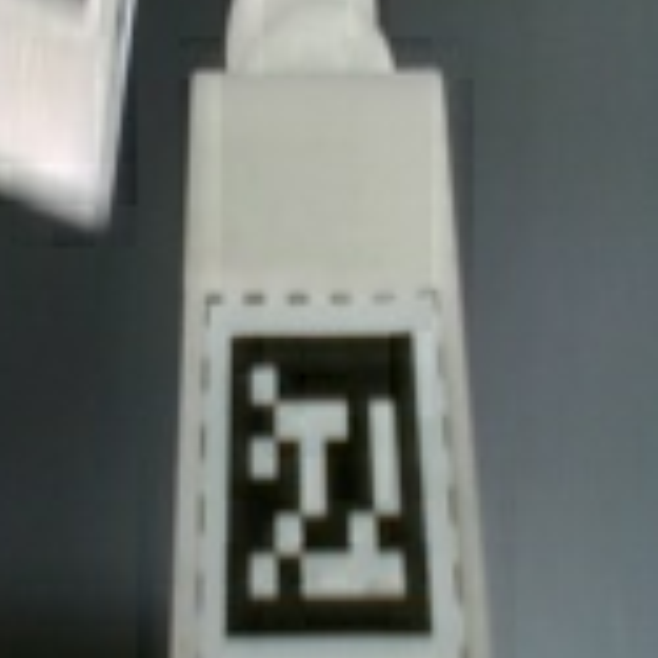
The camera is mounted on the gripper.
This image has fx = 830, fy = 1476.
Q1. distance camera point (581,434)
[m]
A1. 0.22 m

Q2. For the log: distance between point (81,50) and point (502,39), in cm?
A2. 10 cm

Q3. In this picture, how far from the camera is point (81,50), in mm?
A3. 180 mm

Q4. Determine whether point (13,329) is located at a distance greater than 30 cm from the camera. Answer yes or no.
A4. No

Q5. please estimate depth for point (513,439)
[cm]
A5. 21 cm

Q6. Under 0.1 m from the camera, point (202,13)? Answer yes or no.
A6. No

